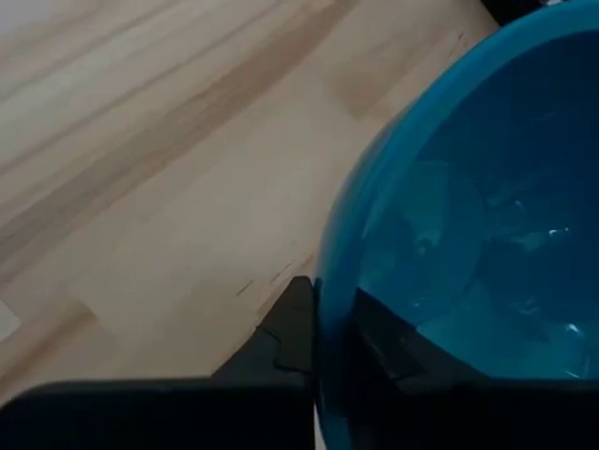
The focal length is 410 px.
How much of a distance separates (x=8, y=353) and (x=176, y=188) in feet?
0.420

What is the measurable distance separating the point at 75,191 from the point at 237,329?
5.03 inches

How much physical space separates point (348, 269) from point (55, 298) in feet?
0.644

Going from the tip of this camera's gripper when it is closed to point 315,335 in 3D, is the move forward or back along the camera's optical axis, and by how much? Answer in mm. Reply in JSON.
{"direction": "back", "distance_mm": 35}

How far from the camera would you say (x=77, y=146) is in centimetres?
24.1

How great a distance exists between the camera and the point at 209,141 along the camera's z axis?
28.0cm

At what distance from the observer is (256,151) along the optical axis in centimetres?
29.5

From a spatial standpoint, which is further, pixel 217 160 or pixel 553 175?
pixel 217 160

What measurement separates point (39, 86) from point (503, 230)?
26.3 centimetres

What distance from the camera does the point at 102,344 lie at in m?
0.221

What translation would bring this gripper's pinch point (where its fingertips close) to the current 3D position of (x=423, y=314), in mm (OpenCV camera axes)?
(35, 11, 31)

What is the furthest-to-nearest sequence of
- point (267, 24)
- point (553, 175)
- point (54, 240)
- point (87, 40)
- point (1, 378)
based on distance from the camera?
point (267, 24) > point (87, 40) > point (54, 240) > point (1, 378) > point (553, 175)

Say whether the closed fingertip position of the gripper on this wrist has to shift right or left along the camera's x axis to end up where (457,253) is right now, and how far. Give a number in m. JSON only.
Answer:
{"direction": "right", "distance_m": 0.047}

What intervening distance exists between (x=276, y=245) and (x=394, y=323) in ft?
0.680

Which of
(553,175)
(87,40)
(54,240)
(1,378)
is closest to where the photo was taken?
(553,175)

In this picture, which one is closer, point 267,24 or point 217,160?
point 217,160

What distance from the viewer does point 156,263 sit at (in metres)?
0.245

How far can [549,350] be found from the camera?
15.3cm

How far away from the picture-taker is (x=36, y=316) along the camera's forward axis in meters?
0.211

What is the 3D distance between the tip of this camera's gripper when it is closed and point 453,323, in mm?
62

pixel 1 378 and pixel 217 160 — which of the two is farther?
pixel 217 160

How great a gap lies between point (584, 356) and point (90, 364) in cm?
23.3

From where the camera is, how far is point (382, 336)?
7.2 centimetres

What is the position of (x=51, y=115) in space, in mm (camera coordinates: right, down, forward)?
(-149, -65, 239)

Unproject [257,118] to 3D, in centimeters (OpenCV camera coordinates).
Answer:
(-3.1, -8.0, 30.2)

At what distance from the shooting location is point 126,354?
0.740 feet

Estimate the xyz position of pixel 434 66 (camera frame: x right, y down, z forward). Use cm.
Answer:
(13.7, -16.0, 41.0)
